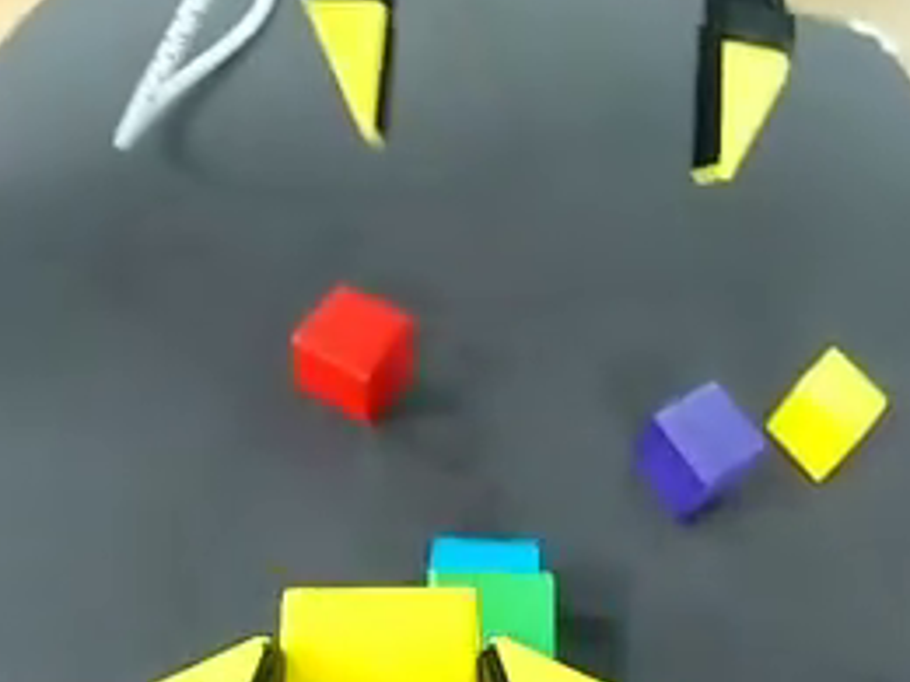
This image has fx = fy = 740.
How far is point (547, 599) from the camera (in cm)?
16.4
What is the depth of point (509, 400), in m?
0.268
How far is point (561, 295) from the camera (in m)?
0.299
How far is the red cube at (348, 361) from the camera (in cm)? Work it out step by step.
Actual size ≈ 3.8 cm
Edges: (328, 399), (381, 301)
Apparent size = √((381 − 328)² + (399 − 301)²) = 111 px
Distance from the camera = focal length × actual size ÷ apparent size = 740 × 3.8 ÷ 111 = 25.3 cm
